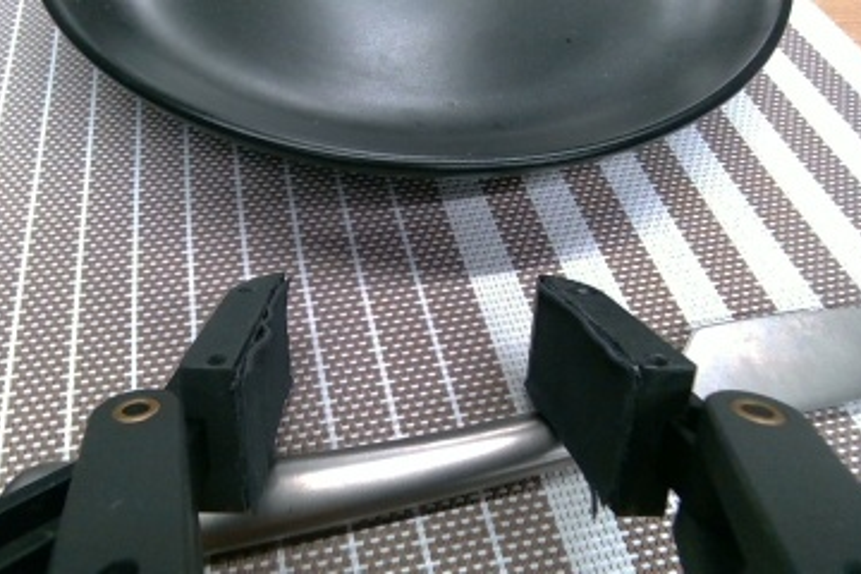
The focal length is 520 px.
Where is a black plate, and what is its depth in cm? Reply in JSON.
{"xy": [453, 87], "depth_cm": 14.2}
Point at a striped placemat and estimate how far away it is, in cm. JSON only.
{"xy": [68, 221], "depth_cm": 12.7}
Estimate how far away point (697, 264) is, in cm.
12.5
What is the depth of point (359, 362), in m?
0.11
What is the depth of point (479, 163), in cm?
10.2
